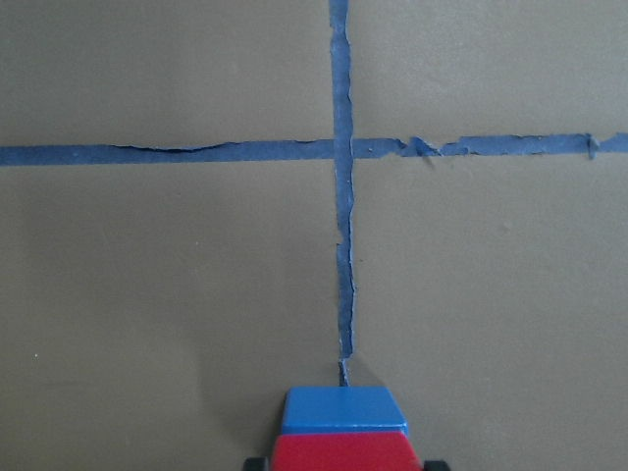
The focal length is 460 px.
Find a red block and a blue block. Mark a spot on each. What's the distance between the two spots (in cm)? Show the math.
Red block: pixel (365, 450), depth ≈ 16.5 cm
Blue block: pixel (356, 417), depth ≈ 18.9 cm
Gap in the image plane ≈ 0.3 cm
Depth gap = 18.9 - 16.5 = 2.4 cm
Total distance = sqrt(gap in the image plane^2 + depth gap^2) = sqrt(0.3^2 + 2.4^2) = 2.4 cm
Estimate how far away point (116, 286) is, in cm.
22.8
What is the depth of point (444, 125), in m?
0.23
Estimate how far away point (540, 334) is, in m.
0.23
